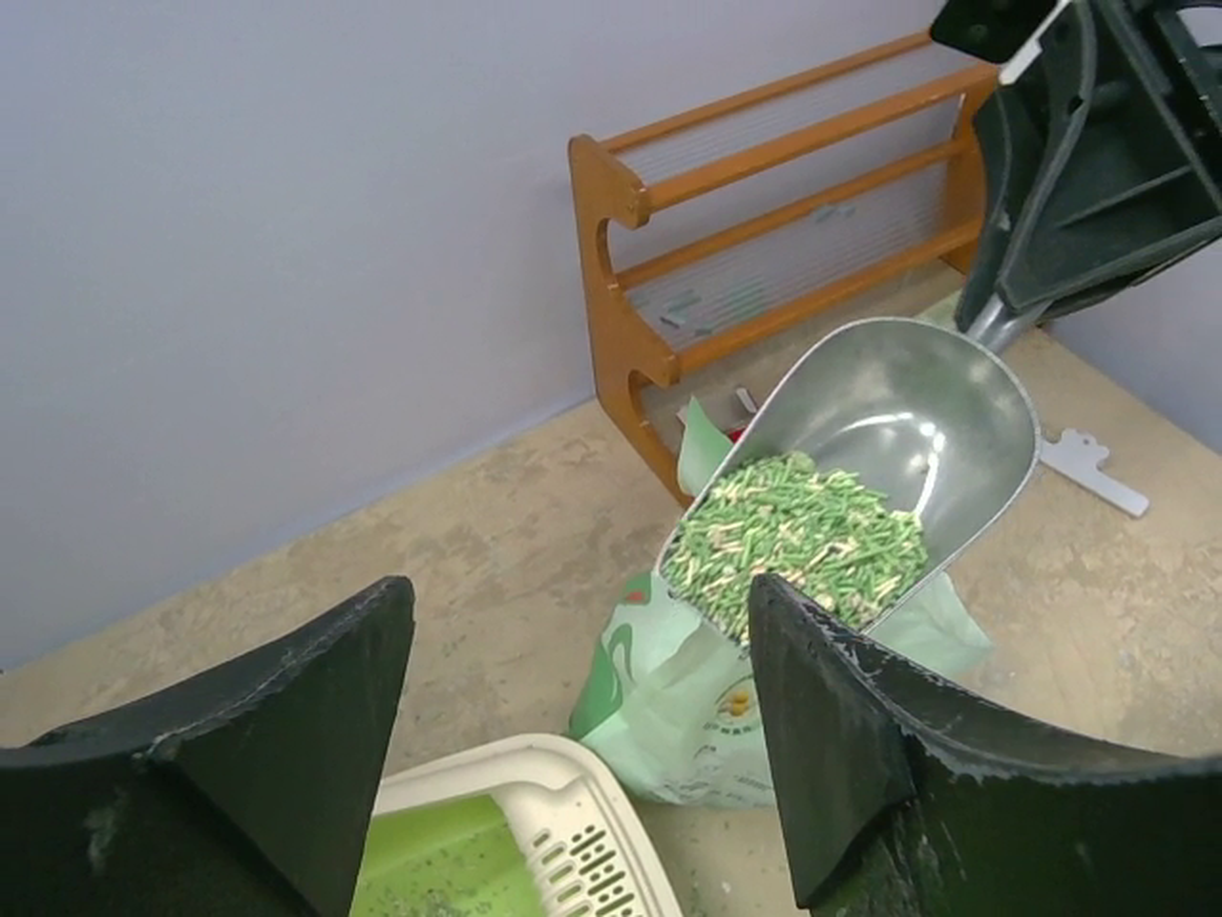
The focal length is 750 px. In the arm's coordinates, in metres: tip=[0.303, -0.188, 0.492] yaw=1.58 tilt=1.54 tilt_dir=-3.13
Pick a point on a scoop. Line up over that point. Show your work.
Scoop: pixel (902, 402)
Where the gripper would land: below the picture
Gap right in the picture ≈ 0.104 m
Gap up in the picture ≈ 0.111 m
Picture right, in the arm's axes = (cos(yaw), sin(yaw)) = (cos(1.58), sin(1.58)) = (-0.009, 1.000)
Picture up, in the arm's axes = (-sin(yaw), cos(yaw)) = (-1.000, -0.009)
Move = gap right × picture right + gap up × picture up = 0.104 × (-0.009, 1.000) + 0.111 × (-1.000, -0.009) = (-0.112, 0.103) m
Goal = tip + move = (0.303, -0.188) + (-0.112, 0.103) = (0.191, -0.085) m
Distance to move = √((-0.112)² + 0.103²) = 0.152 m
Lined up to begin with (within 0.02 m)? 0.152 ≥ 0.02, so no
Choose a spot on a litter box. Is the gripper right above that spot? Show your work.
Litter box: pixel (520, 826)
Where the gripper would land: below the picture
Gap right in the picture ≈ -0.087 m
Gap up in the picture ≈ 0.058 m
Picture right, in the arm's axes = (cos(yaw), sin(yaw)) = (cos(1.58), sin(1.58)) = (-0.009, 1.000)
Picture up, in the arm's axes = (-sin(yaw), cos(yaw)) = (-1.000, -0.009)
Move = gap right × picture right + gap up × picture up = -0.087 × (-0.009, 1.000) + 0.058 × (-1.000, -0.009) = (-0.057, -0.088) m
Goal = tip + move = (0.303, -0.188) + (-0.057, -0.088) = (0.246, -0.276) m
Distance to move = √((-0.057)² + (-0.088)²) = 0.105 m
Lined up (within 0.02 m)? 0.105 ≥ 0.02, so no
